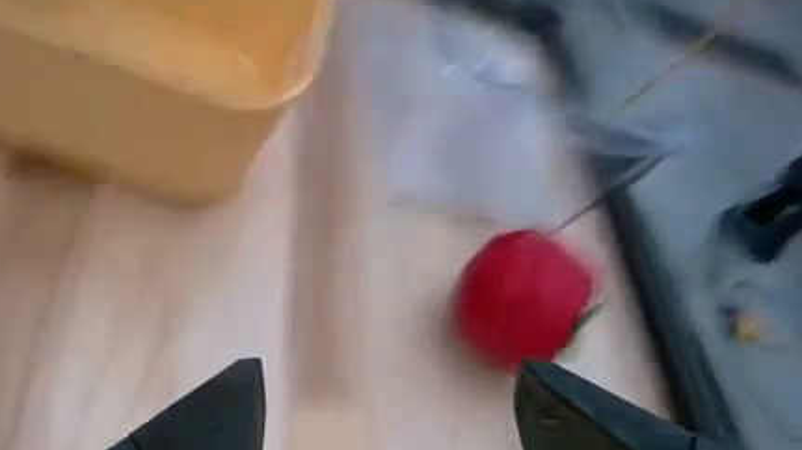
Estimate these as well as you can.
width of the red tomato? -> 5.8 centimetres
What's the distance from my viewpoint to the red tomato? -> 27.1 centimetres
